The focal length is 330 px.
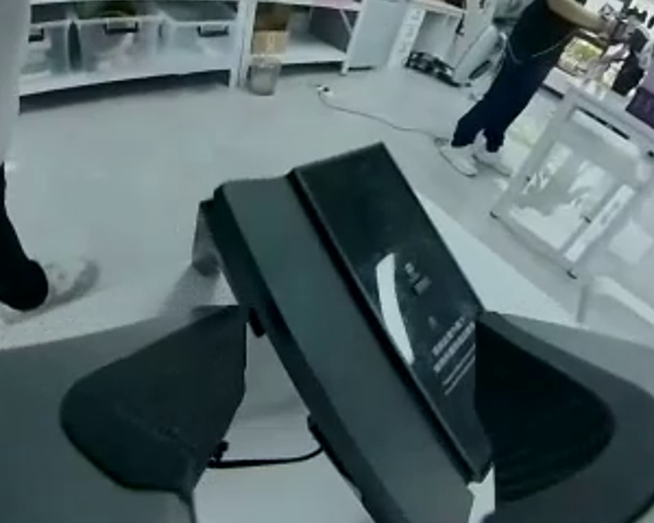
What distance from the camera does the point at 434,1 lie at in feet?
8.928

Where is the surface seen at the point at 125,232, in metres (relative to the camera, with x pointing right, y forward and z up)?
(-0.723, 1.112, 0.070)

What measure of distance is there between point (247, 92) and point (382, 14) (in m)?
1.405

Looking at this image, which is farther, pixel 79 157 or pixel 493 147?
pixel 493 147

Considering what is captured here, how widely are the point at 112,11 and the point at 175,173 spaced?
0.956m

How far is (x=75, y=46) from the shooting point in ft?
3.937

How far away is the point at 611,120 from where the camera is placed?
0.993m

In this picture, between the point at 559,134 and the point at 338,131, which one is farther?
the point at 338,131

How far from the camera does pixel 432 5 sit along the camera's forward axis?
2.477 m

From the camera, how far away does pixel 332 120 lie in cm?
188.7

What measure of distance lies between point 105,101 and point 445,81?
3080 mm

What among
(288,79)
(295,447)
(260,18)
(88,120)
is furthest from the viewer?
(288,79)

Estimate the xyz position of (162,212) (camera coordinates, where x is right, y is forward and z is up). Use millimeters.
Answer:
(-630, 1203, 160)

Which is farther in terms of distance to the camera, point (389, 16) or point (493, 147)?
point (389, 16)

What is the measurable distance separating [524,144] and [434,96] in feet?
3.005

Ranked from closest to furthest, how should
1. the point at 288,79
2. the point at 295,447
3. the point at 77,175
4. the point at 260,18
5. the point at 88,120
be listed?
the point at 295,447 < the point at 77,175 < the point at 88,120 < the point at 260,18 < the point at 288,79

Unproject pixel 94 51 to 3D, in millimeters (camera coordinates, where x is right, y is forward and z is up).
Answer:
(-1160, 1194, 912)

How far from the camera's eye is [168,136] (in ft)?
4.769

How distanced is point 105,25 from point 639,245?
351.6 cm

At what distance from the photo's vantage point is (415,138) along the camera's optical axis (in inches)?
78.20

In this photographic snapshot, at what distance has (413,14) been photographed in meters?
2.424

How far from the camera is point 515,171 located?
205.3cm

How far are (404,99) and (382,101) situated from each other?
0.270m
